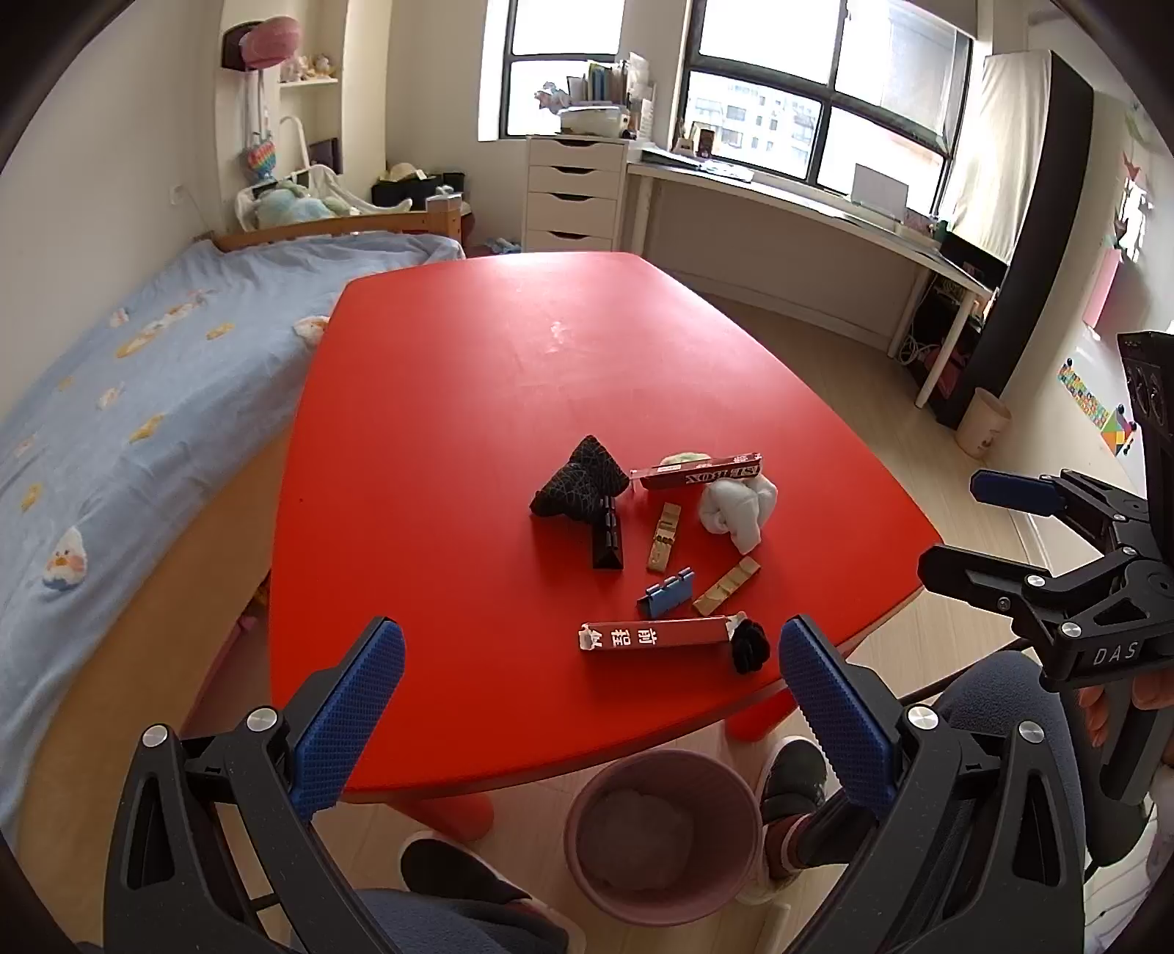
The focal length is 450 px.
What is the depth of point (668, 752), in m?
0.42
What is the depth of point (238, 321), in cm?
64.7
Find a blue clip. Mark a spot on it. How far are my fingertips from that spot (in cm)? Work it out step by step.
Where the fingertips would meet: at (591, 615), depth: about 13.1 cm
Blue clip: at (662, 597), depth: about 24.7 cm
Ahead = object depth - fingertip depth = 24.7 - 13.1 = 11.6 cm
Right of the fingertips: about 3.9 cm
Down from the fingertips: about 2.1 cm
Straight-line distance = sqrt(ahead^2 + right^2 + down^2) = sqrt(11.6^2 + 3.9^2 + 2.1^2) = 12.4 cm
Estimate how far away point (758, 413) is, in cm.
40.9
